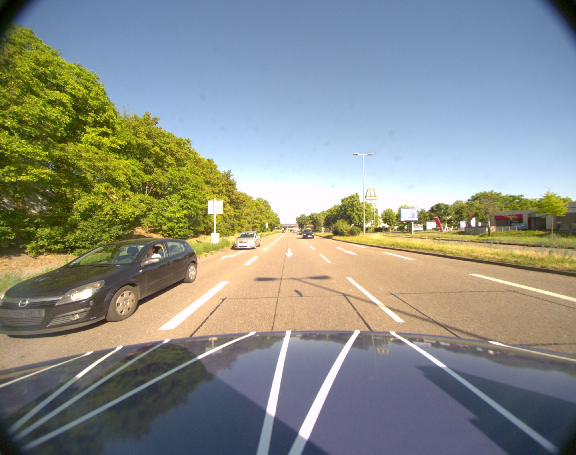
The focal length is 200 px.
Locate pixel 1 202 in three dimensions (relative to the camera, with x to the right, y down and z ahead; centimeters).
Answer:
(-973, -93, 684)

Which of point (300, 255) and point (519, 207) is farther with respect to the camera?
point (519, 207)

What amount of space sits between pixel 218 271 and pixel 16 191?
756cm

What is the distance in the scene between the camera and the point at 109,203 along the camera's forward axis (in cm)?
1072

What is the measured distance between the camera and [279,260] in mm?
10903

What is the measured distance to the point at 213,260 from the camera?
12055 millimetres

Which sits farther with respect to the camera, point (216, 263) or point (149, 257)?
point (216, 263)

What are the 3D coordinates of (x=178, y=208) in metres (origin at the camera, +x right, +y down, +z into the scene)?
(-9.77, -1.84, 17.79)

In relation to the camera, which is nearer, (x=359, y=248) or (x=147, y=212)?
(x=147, y=212)

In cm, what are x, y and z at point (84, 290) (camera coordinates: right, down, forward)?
(-345, 101, 341)

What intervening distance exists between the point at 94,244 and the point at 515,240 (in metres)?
37.2

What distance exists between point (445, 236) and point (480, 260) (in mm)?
29616

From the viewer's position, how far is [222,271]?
867 centimetres

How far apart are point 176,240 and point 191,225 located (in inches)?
77.8

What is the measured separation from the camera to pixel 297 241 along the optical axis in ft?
86.1

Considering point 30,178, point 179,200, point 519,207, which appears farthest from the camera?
point 519,207

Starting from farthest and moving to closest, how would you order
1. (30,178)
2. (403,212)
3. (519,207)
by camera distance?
(519,207)
(403,212)
(30,178)

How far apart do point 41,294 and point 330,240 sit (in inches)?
1005

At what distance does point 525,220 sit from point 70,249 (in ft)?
221

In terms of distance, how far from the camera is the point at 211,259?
12.3m

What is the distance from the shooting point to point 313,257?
11.6 m

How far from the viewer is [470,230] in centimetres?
3536

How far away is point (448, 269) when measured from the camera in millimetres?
7711
